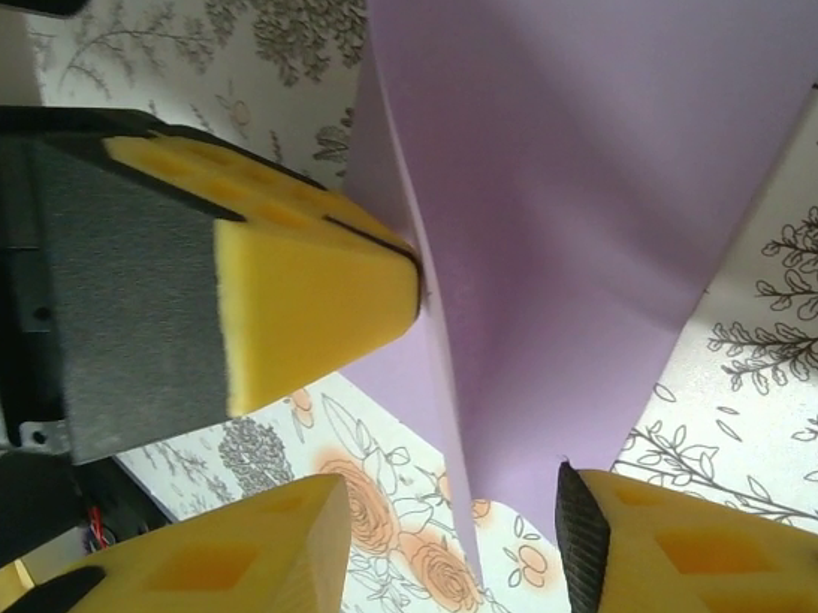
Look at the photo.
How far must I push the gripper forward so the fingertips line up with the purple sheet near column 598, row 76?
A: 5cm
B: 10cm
A

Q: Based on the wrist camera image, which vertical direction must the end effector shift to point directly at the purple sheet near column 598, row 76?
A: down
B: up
B

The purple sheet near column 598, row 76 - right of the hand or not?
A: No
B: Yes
B

